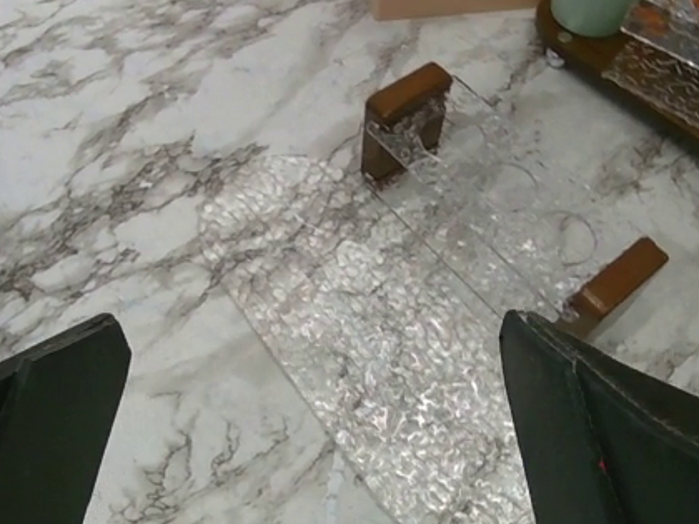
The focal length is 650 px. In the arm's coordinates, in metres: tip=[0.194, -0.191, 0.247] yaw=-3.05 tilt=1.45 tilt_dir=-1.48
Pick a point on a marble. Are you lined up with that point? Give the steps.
Marble: at (322, 486)
Where the gripper would land if lowered vertically: (327, 520)
Error right in the image ≈ -0.002 m
Error up in the image ≈ 0.017 m
Image right, in the arm's axes = (cos(yaw), sin(yaw)) = (cos(-3.05), sin(-3.05)) = (-0.996, -0.091)
Image up, in the arm's axes = (-sin(yaw), cos(yaw)) = (0.091, -0.996)
Move = error right * image right + error up * image up = -0.002 * (-0.996, -0.091) + 0.017 * (0.091, -0.996) = (0.004, -0.017) m
Target = tip + move = (0.194, -0.191) + (0.004, -0.017) = (0.198, -0.208) m
Length of the move = sqrt(0.004^2 + (-0.017)^2) = 0.017 m
Lined up (within 0.02 m)? 0.017 < 0.02, so yes
